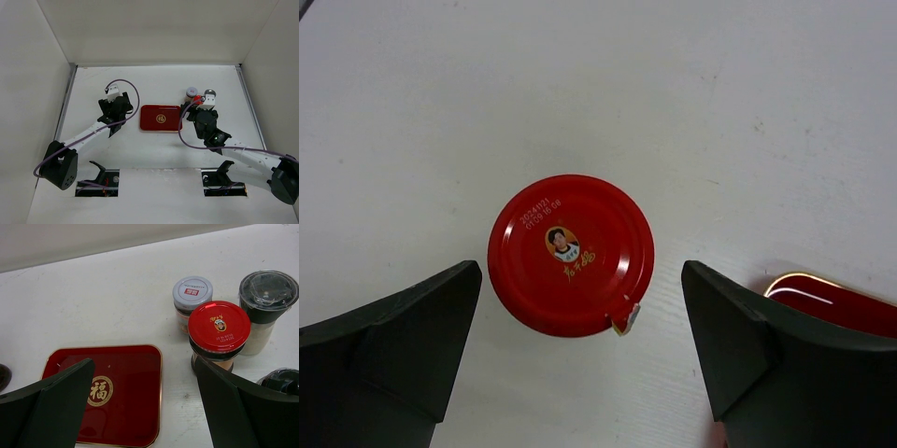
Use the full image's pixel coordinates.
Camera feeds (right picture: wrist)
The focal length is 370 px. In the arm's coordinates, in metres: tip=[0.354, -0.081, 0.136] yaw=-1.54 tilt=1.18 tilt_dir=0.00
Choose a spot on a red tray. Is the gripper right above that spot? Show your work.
Red tray: pixel (836, 304)
Going straight down, the gripper lands at: (579, 270)
Offset right in the picture ≈ 0.193 m
Offset up in the picture ≈ -0.003 m
Picture right, in the arm's axes = (cos(yaw), sin(yaw)) = (cos(-1.54), sin(-1.54)) = (0.031, -1.000)
Picture up, in the arm's axes = (-sin(yaw), cos(yaw)) = (1.000, 0.031)
Move = offset right × picture right + offset up × picture up = 0.193 × (0.031, -1.000) + (-0.003) × (1.000, 0.031) = (0.003, -0.193) m
Goal = tip + move = (0.354, -0.081) + (0.003, -0.193) = (0.357, -0.274) m
Distance to move = √(0.003² + (-0.193)²) = 0.193 m
Lined up (within 0.02 m)? 0.193 ≥ 0.02, so no
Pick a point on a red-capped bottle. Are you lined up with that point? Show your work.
Red-capped bottle: pixel (570, 253)
Going straight down, the gripper lands at: (579, 270)
Offset right in the picture ≈ -0.004 m
Offset up in the picture ≈ 0.004 m
Picture right, in the arm's axes = (cos(yaw), sin(yaw)) = (cos(-1.54), sin(-1.54)) = (0.031, -1.000)
Picture up, in the arm's axes = (-sin(yaw), cos(yaw)) = (1.000, 0.031)
Move = offset right × picture right + offset up × picture up = -0.004 × (0.031, -1.000) + 0.004 × (1.000, 0.031) = (0.004, 0.004) m
Goal = tip + move = (0.354, -0.081) + (0.004, 0.004) = (0.358, -0.077) m
Distance to move = √(0.004² + 0.004²) = 0.006 m
Lined up (within 0.02 m)? 0.006 < 0.02, so yes
